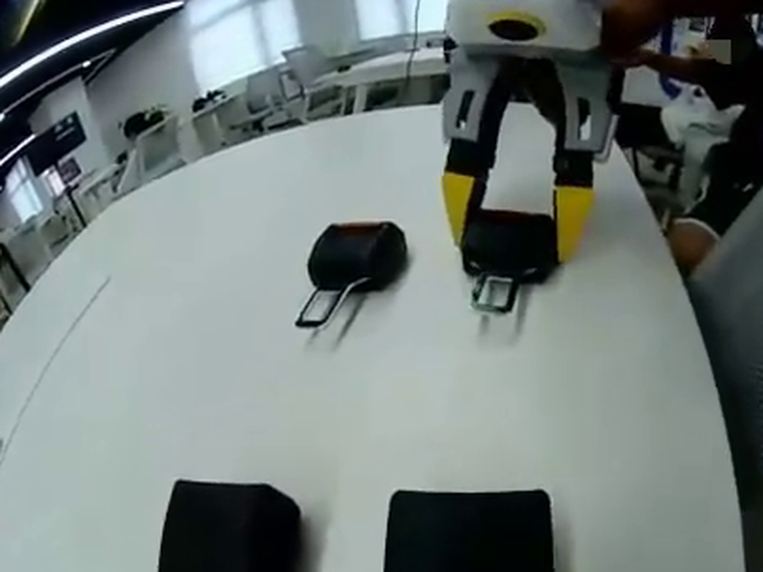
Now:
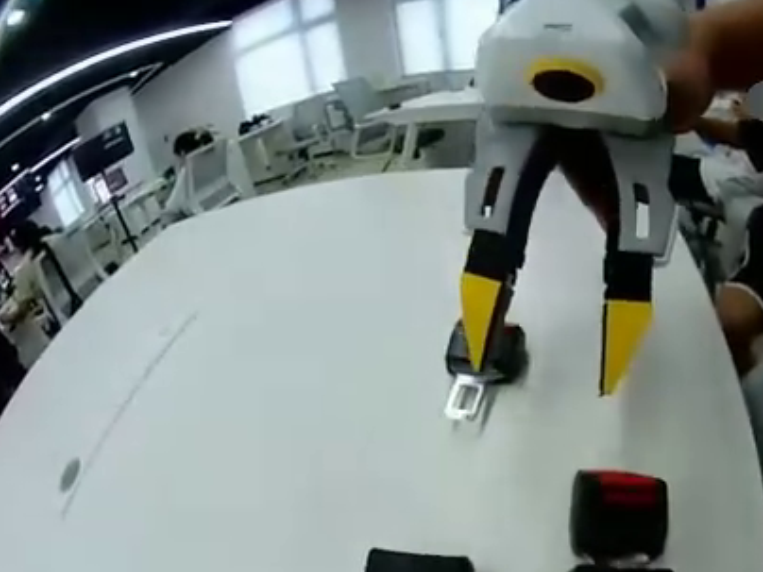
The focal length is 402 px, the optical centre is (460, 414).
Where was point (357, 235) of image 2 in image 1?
[265, 176]
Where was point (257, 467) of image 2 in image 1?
[125, 409]
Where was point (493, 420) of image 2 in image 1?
[354, 329]
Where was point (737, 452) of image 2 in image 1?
[676, 355]
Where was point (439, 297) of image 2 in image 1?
[326, 217]
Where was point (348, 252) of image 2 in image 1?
[252, 192]
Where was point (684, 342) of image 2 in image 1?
[607, 238]
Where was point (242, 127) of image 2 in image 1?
[196, 104]
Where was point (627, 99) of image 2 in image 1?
moved
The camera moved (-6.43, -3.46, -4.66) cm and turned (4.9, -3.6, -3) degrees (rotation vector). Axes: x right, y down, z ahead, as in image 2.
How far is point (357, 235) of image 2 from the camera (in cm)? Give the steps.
Match in image 1: (265, 176)
Lens distortion: too large to triangulate
Depth by eye ≈ 46.6 cm
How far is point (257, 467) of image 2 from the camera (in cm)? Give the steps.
Match in image 1: (125, 409)
Lens distortion: too large to triangulate
Depth by eye ≈ 25.7 cm
